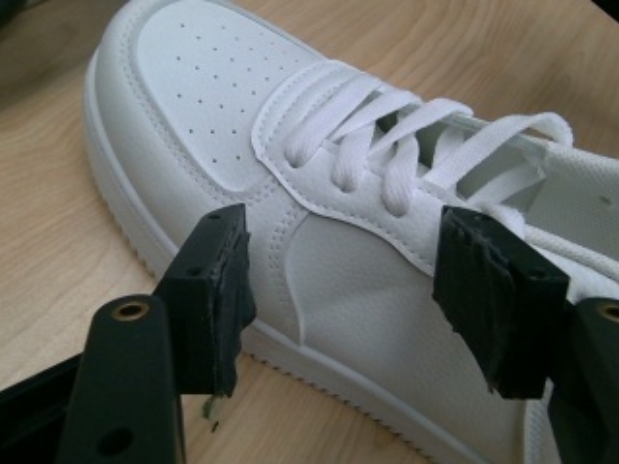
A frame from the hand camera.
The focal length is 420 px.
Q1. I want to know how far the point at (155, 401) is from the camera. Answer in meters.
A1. approximately 0.051 meters

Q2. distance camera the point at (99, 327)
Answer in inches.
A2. approximately 2.5 inches

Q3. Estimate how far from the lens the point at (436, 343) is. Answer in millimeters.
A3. approximately 108 millimeters

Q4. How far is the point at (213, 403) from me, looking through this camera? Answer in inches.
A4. approximately 5.9 inches

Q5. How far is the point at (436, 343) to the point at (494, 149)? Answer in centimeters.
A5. approximately 5.1 centimeters

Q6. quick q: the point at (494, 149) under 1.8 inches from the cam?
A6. no

